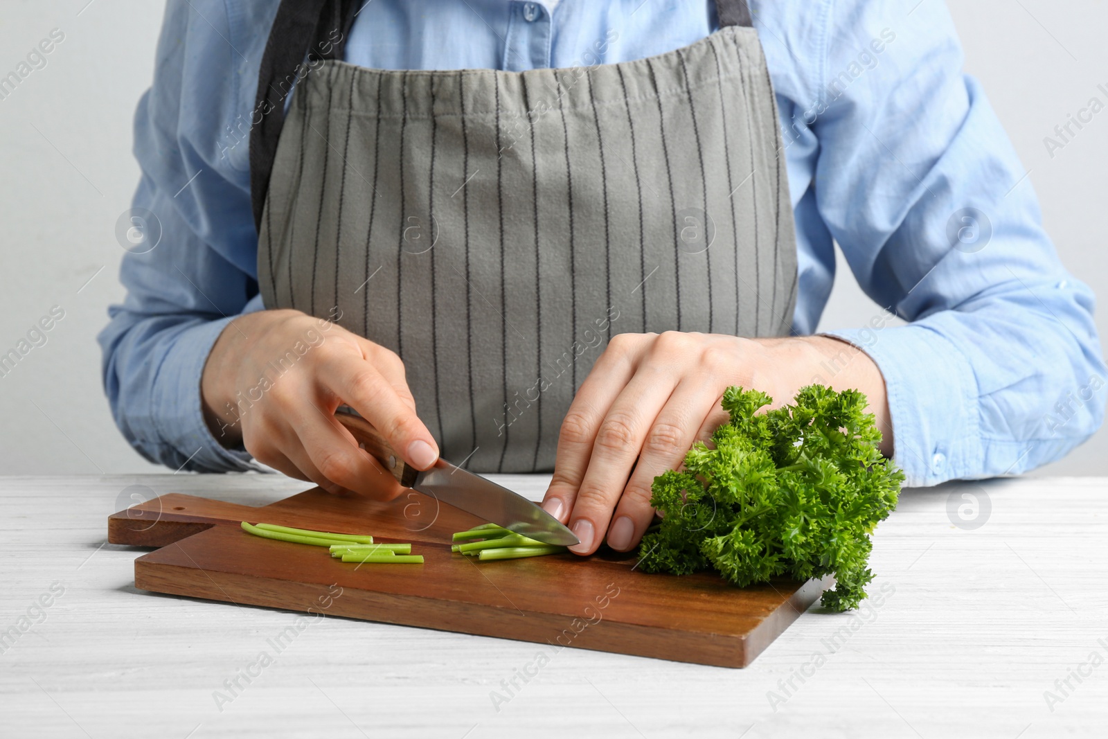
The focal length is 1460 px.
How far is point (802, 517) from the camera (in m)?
0.79
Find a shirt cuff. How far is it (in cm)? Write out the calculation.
Position in the image: (925, 401)
Edge pixels: (895, 327), (958, 478)
Apparent span = √((958 - 895)² + (478 - 327)²) = 164 px
Real span ≈ 11.2 cm
Distance from the camera = focal length · real span / apparent span = 1460 · 11.2 / 164 = 99.7 cm
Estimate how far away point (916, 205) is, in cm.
111.4
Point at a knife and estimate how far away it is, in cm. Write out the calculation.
Position in the image: (461, 489)
Edge pixels: (335, 415), (579, 542)
Apparent span = √((579 - 335)² + (542 - 415)²) = 275 px
Real span ≈ 16.3 cm
Distance from the camera = focal length · real span / apparent span = 1460 · 16.3 / 275 = 86.5 cm
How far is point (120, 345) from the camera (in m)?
1.23
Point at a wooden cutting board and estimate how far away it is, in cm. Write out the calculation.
Position in the image: (451, 582)
Edge pixels: (108, 526), (784, 626)
Apparent span = √((784 - 108)² + (626 - 526)²) = 683 px
Real span ≈ 37.3 cm
Distance from the camera = focal length · real span / apparent span = 1460 · 37.3 / 683 = 79.7 cm
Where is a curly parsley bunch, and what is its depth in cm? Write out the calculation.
Position in the image: (779, 495)
Edge pixels: (644, 539), (890, 462)
Apparent span = √((890 - 644)² + (539 - 462)²) = 258 px
Real span ≈ 14.1 cm
Distance from the camera = focal length · real span / apparent span = 1460 · 14.1 / 258 = 79.8 cm
